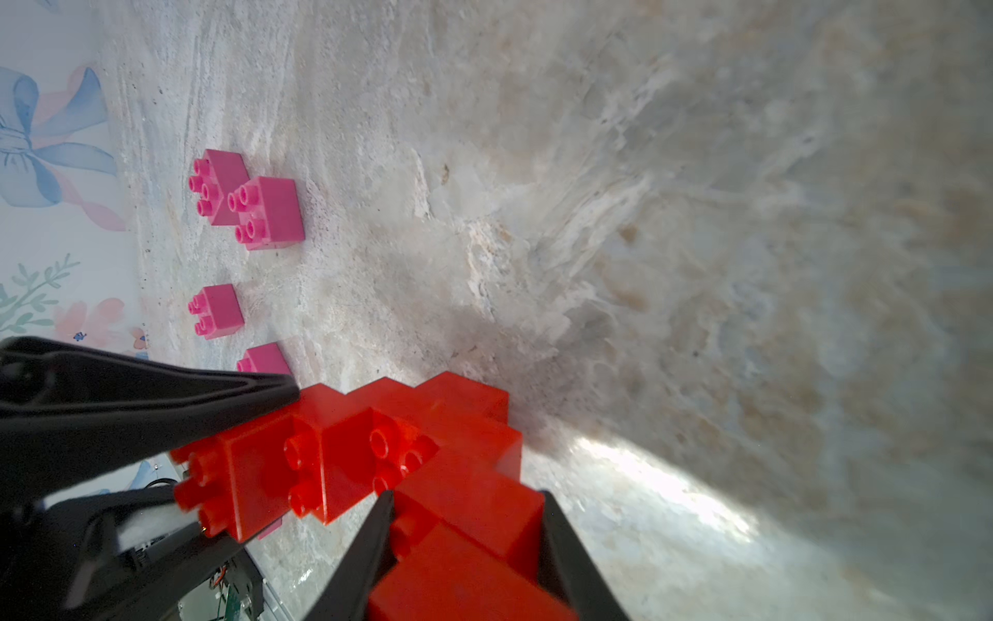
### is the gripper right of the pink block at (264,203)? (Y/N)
Y

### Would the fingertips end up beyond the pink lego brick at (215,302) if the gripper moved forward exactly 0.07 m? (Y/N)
N

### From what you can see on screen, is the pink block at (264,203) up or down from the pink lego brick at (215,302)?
up

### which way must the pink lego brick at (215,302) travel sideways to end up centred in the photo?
right

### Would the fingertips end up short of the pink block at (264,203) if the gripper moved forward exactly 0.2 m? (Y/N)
N

